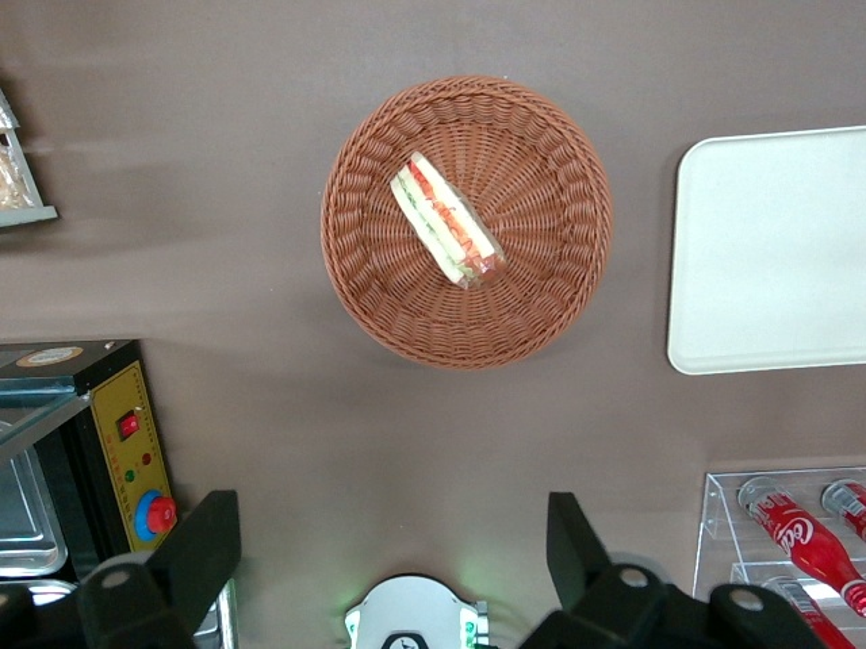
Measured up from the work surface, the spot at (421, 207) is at 3.0 inches.
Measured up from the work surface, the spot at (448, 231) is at 4.2 inches.
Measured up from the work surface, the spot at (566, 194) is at 0.8 inches.
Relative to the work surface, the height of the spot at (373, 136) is 1.9 inches.
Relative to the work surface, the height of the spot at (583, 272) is 1.8 inches.
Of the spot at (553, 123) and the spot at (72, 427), the spot at (553, 123) is lower.
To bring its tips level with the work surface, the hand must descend 17.7 inches.
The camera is 23.2 inches above the work surface.
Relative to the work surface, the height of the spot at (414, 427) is 0.0 inches.
